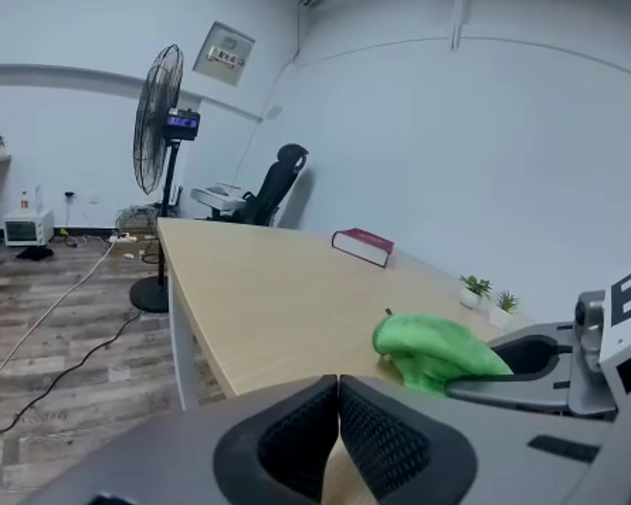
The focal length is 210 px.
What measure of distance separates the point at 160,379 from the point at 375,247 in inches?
42.40

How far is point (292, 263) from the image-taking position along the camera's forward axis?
42.3 centimetres

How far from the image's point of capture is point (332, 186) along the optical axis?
150.7 cm

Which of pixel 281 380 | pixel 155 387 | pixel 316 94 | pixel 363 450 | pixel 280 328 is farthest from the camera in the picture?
pixel 316 94

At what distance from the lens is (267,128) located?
2090 mm

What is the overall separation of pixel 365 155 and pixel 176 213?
1.856 meters

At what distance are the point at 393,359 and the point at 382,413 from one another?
0.141 meters

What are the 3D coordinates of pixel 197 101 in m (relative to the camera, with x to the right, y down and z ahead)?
(-1.141, -1.447, 1.739)

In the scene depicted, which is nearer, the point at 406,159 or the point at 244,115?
the point at 406,159

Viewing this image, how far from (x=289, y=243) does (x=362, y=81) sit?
4.914ft

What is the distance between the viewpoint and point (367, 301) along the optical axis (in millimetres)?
353

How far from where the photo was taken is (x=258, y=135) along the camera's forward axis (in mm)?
2142

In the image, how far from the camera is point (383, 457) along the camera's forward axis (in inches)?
2.37

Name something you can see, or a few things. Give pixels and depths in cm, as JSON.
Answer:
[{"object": "cloth", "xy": [434, 351], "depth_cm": 14.8}]

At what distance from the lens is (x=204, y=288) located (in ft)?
0.825

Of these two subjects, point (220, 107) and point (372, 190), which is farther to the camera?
point (220, 107)

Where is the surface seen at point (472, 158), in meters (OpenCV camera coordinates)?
(0.756, -0.480, 0.856)

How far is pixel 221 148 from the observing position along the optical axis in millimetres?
2024
